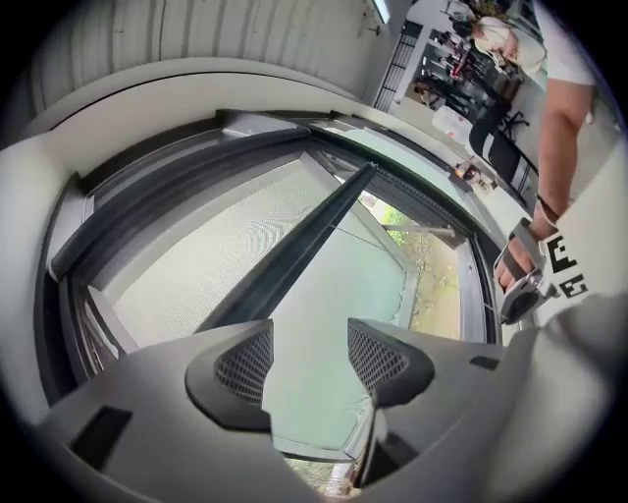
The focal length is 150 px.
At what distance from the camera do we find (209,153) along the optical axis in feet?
0.838

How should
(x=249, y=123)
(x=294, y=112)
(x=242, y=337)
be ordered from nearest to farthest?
(x=242, y=337)
(x=249, y=123)
(x=294, y=112)

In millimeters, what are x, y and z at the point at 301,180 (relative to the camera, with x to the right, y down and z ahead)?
(-40, -270, 539)

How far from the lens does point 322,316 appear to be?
37.8cm

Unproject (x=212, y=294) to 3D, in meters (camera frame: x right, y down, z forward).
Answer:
(-0.212, 0.093, 0.275)

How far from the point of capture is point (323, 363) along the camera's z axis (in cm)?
32.8

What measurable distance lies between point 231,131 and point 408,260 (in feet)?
4.060

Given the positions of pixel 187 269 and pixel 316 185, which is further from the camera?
pixel 316 185

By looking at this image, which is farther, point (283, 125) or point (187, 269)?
point (283, 125)

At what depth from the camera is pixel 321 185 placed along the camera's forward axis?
1.926 feet

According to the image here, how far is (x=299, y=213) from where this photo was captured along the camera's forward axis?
18.48 inches

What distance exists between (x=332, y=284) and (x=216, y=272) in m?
0.308

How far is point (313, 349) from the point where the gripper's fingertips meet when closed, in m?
0.296

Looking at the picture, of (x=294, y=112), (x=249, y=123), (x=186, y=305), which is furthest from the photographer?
(x=294, y=112)

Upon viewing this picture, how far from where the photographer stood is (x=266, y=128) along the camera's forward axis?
592mm

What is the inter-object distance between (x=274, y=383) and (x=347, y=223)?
563 mm

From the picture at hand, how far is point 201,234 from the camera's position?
0.993 ft

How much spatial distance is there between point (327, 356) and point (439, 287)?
76.83 inches

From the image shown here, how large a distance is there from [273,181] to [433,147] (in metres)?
3.069

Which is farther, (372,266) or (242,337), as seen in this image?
(372,266)

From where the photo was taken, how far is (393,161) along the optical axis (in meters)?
0.467

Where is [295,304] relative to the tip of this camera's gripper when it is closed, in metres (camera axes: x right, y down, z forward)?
(-0.048, 0.080, 0.246)

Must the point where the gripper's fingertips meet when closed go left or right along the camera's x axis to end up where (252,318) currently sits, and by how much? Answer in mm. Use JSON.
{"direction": "left", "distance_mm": 55}

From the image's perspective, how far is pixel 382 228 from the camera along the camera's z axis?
0.606 m

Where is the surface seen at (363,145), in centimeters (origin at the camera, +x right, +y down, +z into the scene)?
(20.2, -41.0, 49.4)

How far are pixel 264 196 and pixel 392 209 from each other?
506 millimetres

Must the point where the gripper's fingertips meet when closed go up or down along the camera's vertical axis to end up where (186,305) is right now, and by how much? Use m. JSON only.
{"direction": "down", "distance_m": 0.059}
